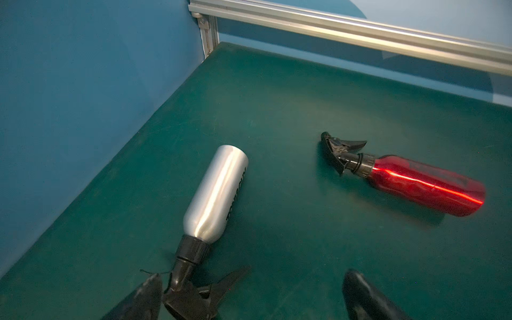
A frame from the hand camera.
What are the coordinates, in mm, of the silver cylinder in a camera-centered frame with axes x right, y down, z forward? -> -49, 42, 186
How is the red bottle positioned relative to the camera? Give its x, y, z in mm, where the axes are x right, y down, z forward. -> 217, 12, 213
